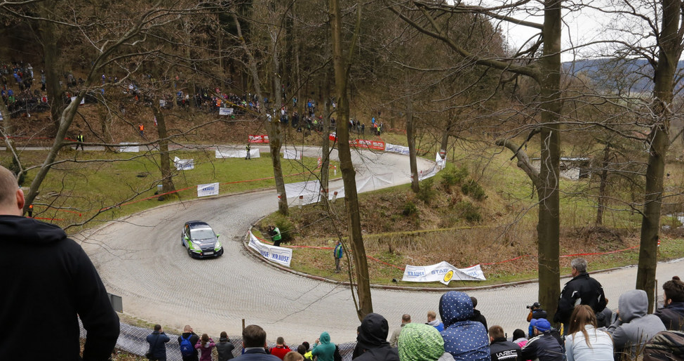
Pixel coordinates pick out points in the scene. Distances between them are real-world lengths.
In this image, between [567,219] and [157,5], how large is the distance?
28.6m

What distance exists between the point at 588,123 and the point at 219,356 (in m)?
8.15

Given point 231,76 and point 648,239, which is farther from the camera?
point 231,76

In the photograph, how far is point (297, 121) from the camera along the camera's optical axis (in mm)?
45501

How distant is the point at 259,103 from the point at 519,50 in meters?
15.2

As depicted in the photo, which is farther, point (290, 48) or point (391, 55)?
point (290, 48)

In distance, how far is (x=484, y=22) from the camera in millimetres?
11031

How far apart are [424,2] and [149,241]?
1951 cm

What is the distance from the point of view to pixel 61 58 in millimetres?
36629

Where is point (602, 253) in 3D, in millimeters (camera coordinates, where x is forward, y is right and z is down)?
(25353, 13361, 3719)

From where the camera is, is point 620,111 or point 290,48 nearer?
point 620,111

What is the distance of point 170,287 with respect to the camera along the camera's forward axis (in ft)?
63.0

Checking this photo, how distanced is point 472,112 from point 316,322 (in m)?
9.34

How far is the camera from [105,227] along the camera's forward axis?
2559 centimetres

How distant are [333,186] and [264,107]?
1245cm

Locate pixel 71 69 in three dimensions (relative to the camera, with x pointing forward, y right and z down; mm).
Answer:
(46228, -23914, -9721)

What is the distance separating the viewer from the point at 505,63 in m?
10.5

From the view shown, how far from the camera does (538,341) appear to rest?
6212mm

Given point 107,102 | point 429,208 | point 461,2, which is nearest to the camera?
point 107,102

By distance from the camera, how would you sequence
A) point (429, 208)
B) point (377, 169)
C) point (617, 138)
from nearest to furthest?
point (617, 138) < point (429, 208) < point (377, 169)

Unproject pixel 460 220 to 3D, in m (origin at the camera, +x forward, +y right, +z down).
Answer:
(30.57, 7.23, 2.43)

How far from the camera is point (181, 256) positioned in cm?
2293

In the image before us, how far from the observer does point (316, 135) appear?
42.7 meters
